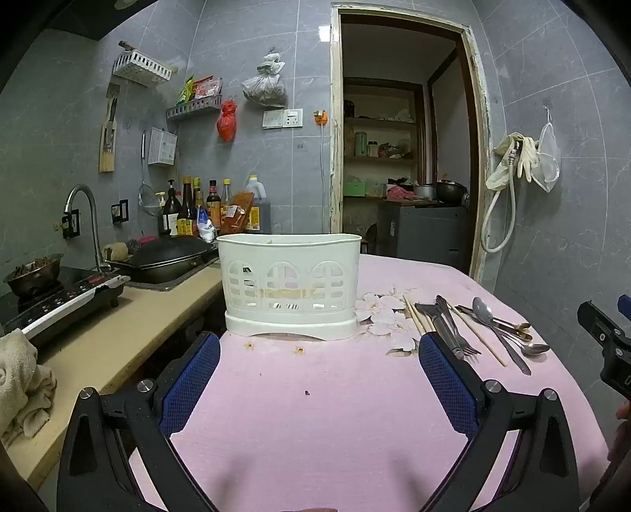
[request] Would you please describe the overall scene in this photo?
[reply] This is a kitchen with grey tiled walls, where a pink-covered table holds a white plastic basket and assorted utensils. A counter with a stove and bottles runs along the left, and a doorway at the back opens onto another room with shelves. Dark gripper jaws with blue pads reach in from the lower edge.
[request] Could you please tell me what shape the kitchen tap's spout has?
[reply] The spout is a curved, hook-like arc.
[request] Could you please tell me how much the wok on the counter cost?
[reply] I can't tell from the photo.
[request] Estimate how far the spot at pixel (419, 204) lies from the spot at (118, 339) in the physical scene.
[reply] Approximately 146.5 centimetres
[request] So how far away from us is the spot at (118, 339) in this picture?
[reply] Approximately 25.5 centimetres
